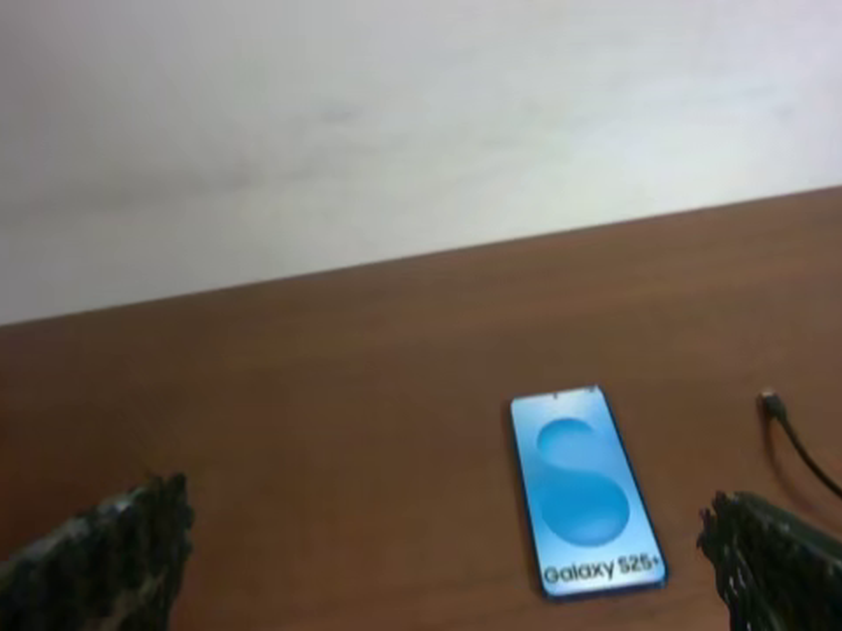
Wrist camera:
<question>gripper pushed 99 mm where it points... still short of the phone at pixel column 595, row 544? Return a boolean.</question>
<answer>True</answer>
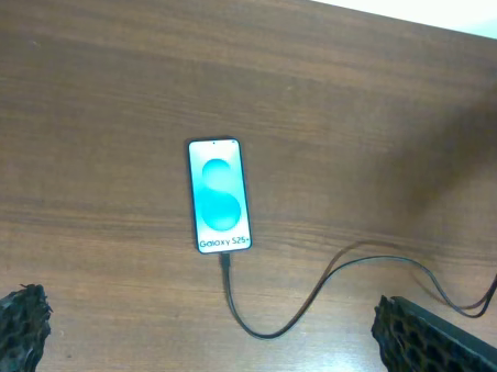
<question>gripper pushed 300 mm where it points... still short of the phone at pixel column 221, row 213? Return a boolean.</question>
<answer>True</answer>
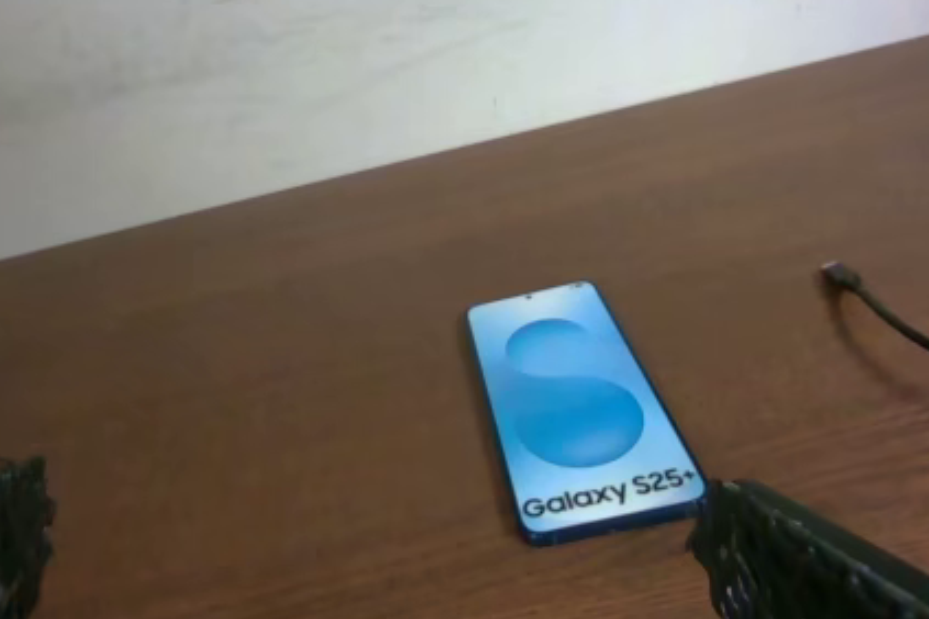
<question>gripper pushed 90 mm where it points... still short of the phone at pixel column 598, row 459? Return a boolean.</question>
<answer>True</answer>
